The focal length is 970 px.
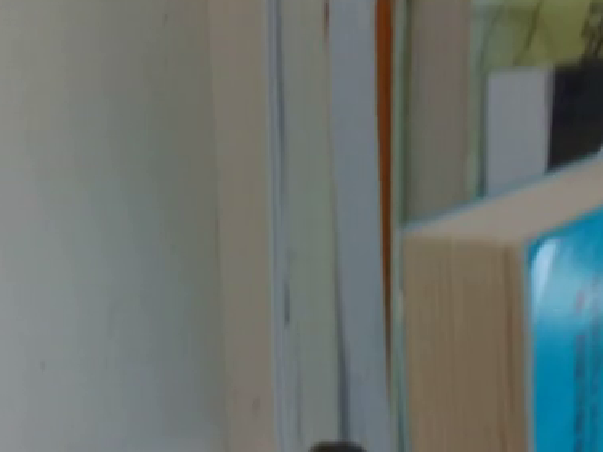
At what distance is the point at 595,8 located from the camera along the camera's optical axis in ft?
0.87

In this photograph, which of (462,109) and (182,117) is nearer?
(462,109)

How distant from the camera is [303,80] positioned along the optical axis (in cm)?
24.9

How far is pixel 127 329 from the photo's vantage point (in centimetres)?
28.3

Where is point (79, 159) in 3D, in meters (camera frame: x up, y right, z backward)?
(0.019, -0.062, -0.268)

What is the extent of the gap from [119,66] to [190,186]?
4.3 cm

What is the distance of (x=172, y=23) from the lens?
292 millimetres

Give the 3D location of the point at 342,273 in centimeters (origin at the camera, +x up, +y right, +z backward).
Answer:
(-1.2, 1.1, -25.1)

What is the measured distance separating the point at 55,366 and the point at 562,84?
15.1 cm

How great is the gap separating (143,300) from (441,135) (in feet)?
0.35

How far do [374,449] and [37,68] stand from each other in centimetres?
13.5

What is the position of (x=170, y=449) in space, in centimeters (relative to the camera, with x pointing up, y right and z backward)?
(-7.0, -4.1, -29.8)

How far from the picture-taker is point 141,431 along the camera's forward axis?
0.948 ft

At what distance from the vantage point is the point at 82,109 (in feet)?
0.88

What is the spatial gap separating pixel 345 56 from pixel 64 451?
13.3 cm

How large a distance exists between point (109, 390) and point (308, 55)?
11.3cm

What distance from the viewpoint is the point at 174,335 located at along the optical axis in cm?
29.7

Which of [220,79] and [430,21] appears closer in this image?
[430,21]

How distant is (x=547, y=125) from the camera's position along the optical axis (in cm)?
21.5

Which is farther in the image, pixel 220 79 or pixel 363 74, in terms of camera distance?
pixel 220 79

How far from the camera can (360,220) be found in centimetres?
24.4
